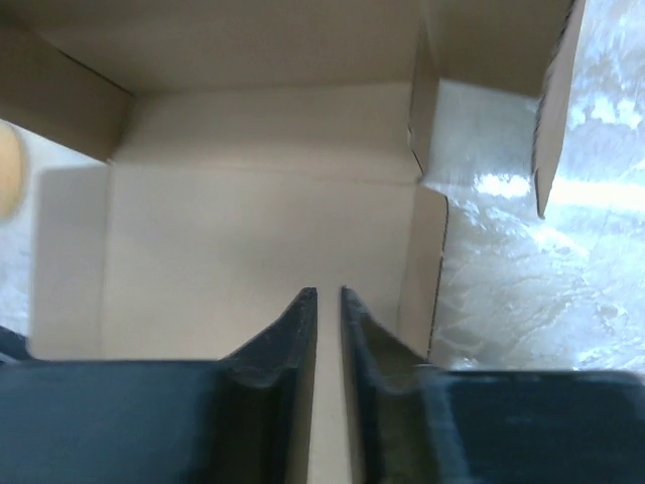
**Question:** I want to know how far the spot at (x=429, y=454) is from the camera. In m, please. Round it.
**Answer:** about 0.04 meters

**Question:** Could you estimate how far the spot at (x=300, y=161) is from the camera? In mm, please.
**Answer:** about 259 millimeters

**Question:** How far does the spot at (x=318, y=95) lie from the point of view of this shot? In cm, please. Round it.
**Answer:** about 25 centimeters

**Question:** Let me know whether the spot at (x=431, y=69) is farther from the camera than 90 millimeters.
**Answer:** yes

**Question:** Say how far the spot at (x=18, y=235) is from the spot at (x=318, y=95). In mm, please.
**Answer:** about 357 millimeters

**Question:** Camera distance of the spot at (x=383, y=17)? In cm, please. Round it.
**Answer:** about 19 centimeters

